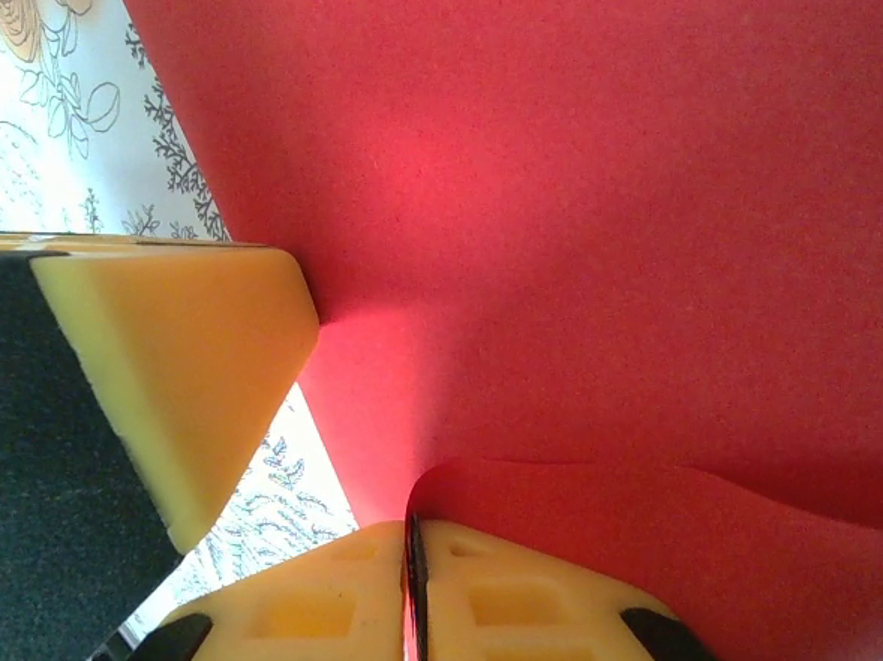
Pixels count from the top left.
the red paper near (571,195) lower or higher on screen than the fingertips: higher
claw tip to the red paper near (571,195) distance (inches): 2.5
